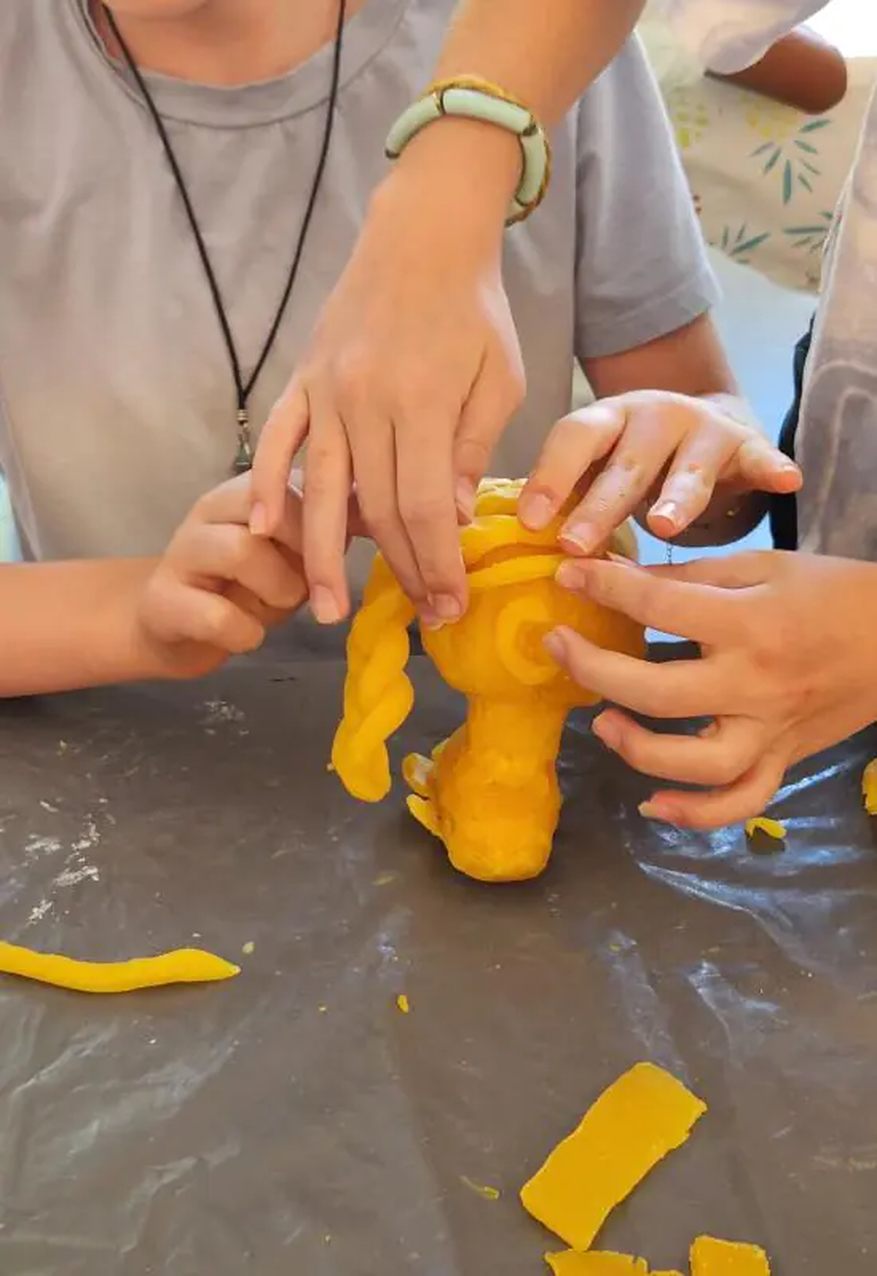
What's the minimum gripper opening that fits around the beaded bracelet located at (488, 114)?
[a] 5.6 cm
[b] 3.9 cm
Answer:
[a] 5.6 cm
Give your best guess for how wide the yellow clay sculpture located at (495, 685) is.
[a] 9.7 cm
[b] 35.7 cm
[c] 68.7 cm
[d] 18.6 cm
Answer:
[a] 9.7 cm
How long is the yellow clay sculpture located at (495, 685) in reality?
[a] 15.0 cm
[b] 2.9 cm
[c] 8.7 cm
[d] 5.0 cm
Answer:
[a] 15.0 cm
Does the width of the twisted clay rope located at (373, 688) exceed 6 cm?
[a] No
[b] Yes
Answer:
[a] No
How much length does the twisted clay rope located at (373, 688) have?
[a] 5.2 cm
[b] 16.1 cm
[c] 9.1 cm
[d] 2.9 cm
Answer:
[c] 9.1 cm
